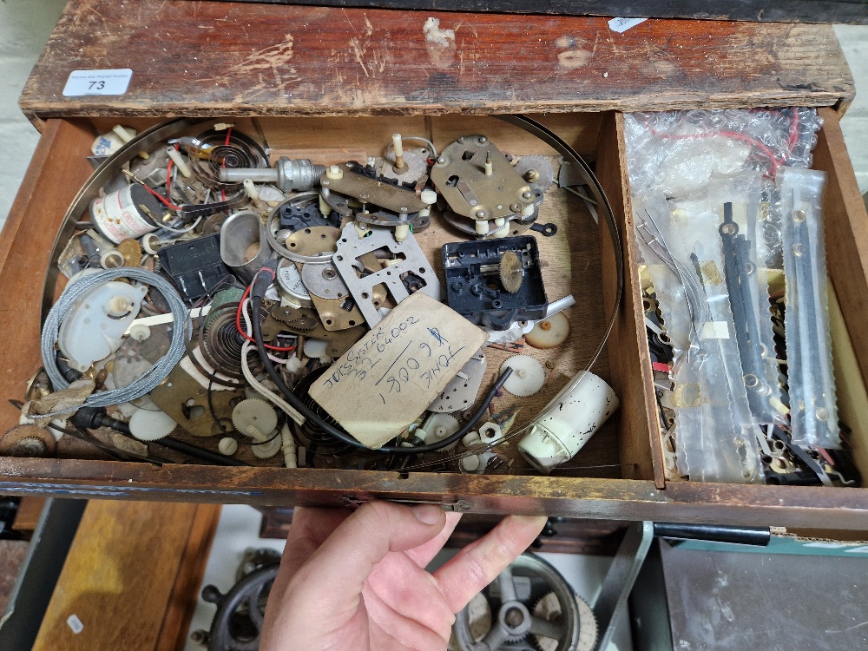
What distance separates the red wire near (728, 134) from the camera? Roughly is fine. The camera sees the red wire near (728, 134) at a depth of 424 millimeters.
What distance separates the sealed plastic bag of parts near (700, 343) from the camera? Roughly is fine. The camera sees the sealed plastic bag of parts near (700, 343) at a depth of 381 millimeters.
What distance separates the spot at (752, 95) from the camera? Roughly is fine. The camera sees the spot at (752, 95) at a depth of 392 millimeters.
What distance separates the black wire near (336, 430) from the camera? Roughly is fine. The camera sees the black wire near (336, 430) at a depth of 370 millimeters.
What distance separates the coiled wire cable near (151, 372) from the camera? Roughly is fine. The camera sees the coiled wire cable near (151, 372) at a depth of 397 millimeters.
What distance separates the handwritten paper note near (397, 370) from the camera? Roughly is fine. The camera sees the handwritten paper note near (397, 370) at a depth of 386 millimeters.
Which object lies further away from the lens, the spot at (228, 382) or the spot at (127, 515)? When the spot at (228, 382) and the spot at (127, 515) are compared by camera distance, the farther is the spot at (127, 515).
Length of the straight line joining the spot at (122, 162) and the red wire near (728, 134)? Roughly is fine. The distance from the spot at (122, 162) to the red wire near (728, 134) is 376 millimeters.
